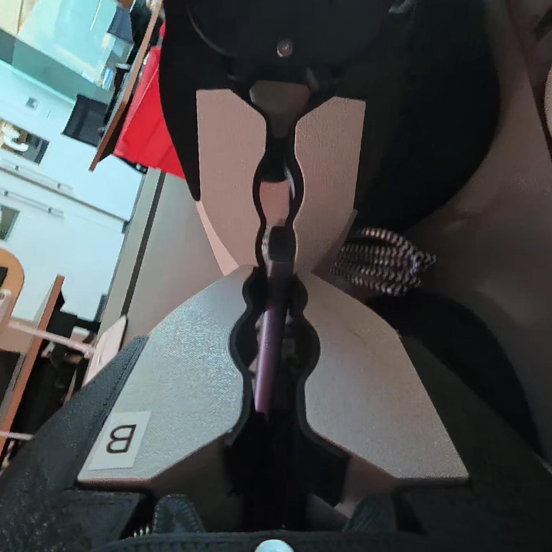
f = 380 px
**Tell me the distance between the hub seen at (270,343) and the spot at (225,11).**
Approx. 4.6 inches

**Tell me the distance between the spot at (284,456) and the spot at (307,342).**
Approx. 3.3 inches

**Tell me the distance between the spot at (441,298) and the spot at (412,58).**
Approx. 5.1 inches

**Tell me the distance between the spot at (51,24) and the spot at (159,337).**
Approx. 254.4 inches

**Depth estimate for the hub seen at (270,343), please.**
Approx. 4.8 inches

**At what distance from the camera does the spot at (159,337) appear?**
Approx. 3.7 inches

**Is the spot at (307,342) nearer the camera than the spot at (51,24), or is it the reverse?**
The spot at (307,342)

